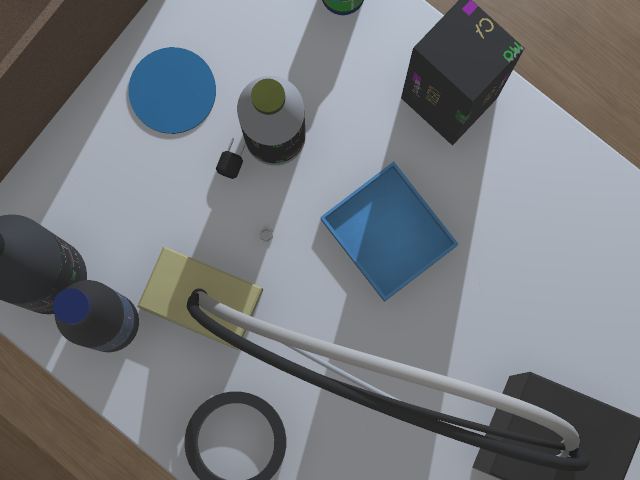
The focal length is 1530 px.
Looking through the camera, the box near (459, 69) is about 1.33 meters away.
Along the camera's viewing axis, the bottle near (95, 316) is 1.33 meters out.
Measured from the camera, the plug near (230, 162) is 1.51 meters away.
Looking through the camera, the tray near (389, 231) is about 1.53 meters away.
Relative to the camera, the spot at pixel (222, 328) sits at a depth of 1.35 meters.
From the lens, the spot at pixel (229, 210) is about 1.53 meters away.
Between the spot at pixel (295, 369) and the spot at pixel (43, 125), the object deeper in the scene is the spot at pixel (43, 125).
